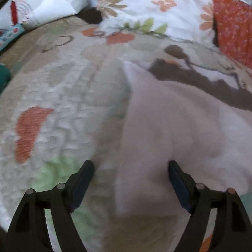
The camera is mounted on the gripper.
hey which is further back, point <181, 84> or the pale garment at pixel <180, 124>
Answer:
point <181, 84>
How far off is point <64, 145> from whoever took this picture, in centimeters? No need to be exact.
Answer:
13 centimeters
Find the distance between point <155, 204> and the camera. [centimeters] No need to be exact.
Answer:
9 centimeters
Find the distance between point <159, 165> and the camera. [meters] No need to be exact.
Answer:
0.11 meters
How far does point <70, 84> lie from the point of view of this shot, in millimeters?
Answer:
176 millimeters
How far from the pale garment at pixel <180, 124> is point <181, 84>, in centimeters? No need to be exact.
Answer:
7 centimeters
